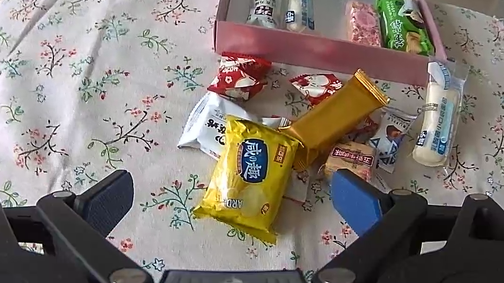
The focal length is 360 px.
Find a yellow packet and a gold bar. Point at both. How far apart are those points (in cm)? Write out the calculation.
Yellow packet: pixel (251, 173), depth ≈ 25.5 cm
Gold bar: pixel (335, 118), depth ≈ 28.8 cm
Difference in the image plane ≈ 8.1 cm
Depth difference = 28.8 - 25.5 = 3.3 cm
Total distance = √(difference in the image plane² + depth difference²) = √(8.1² + 3.3²) = 8.7 cm
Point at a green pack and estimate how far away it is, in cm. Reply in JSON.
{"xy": [400, 22], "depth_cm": 35.8}
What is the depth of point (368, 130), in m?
0.309
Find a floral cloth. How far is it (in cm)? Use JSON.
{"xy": [68, 73], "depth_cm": 33.7}
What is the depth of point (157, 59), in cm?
35.5
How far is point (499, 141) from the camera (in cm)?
31.9
